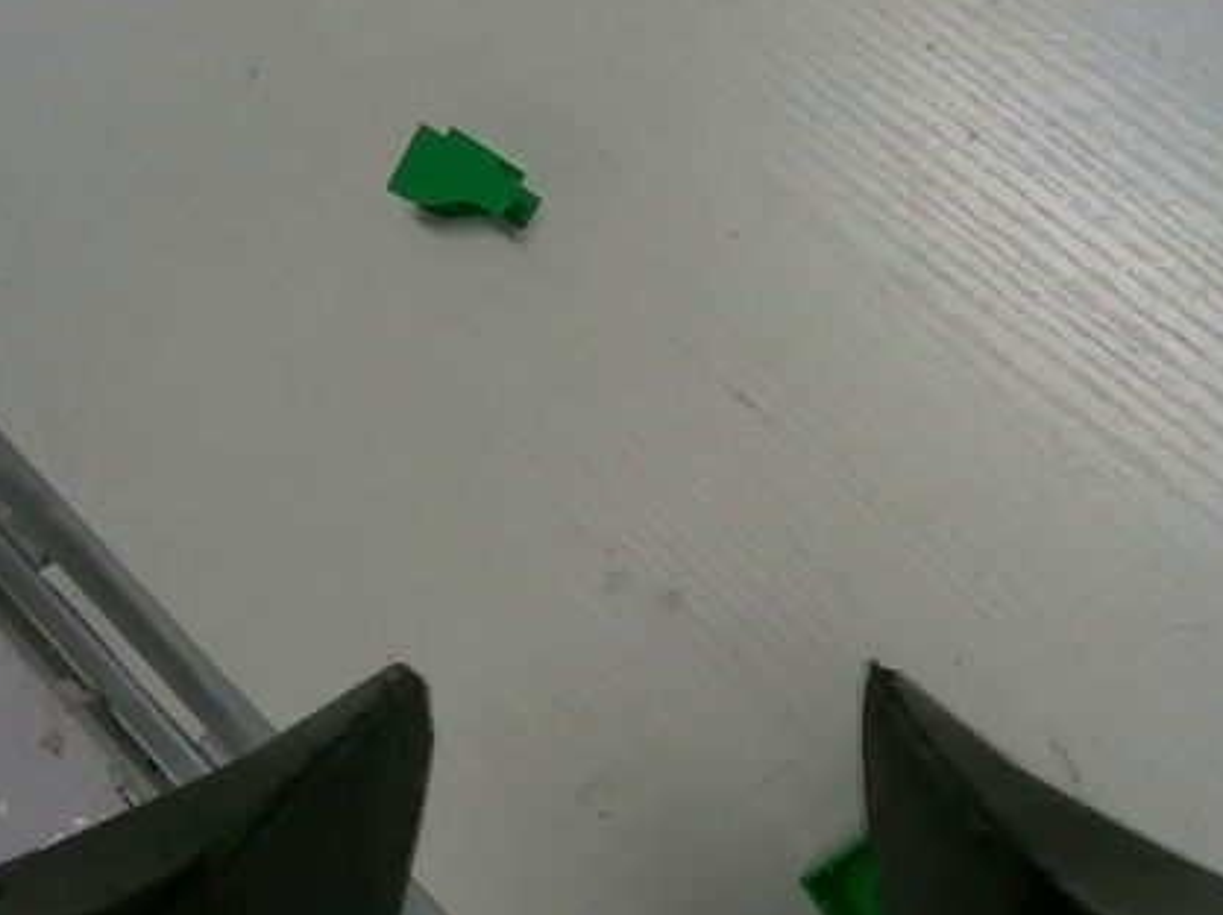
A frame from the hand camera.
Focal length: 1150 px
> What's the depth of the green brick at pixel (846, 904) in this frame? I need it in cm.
25.8
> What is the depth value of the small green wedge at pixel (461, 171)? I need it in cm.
28.6
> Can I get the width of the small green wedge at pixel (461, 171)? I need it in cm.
2.0
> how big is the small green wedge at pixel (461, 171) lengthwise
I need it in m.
0.035
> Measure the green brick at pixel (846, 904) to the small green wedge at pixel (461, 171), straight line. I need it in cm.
19.9
